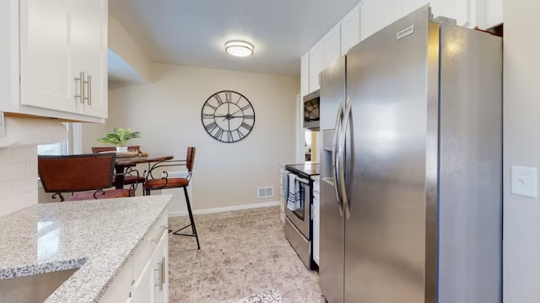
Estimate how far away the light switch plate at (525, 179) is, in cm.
100.0
